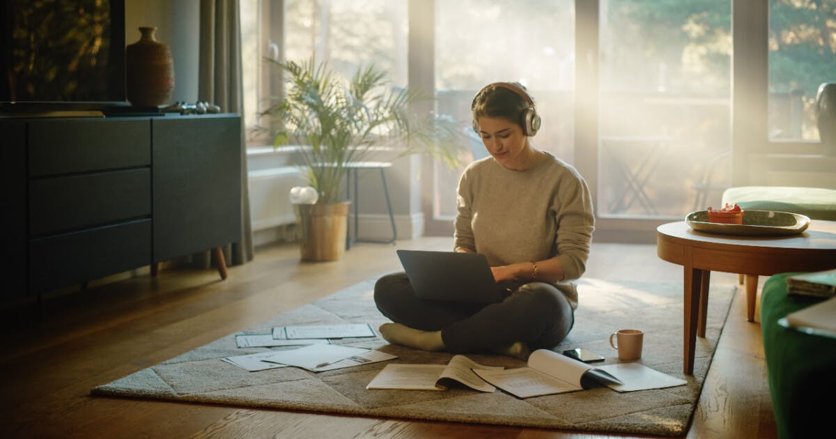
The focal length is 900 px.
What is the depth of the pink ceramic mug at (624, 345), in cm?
273.0
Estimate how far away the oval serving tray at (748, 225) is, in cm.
262.5
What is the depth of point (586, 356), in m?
2.734
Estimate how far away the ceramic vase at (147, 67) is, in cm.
389.5
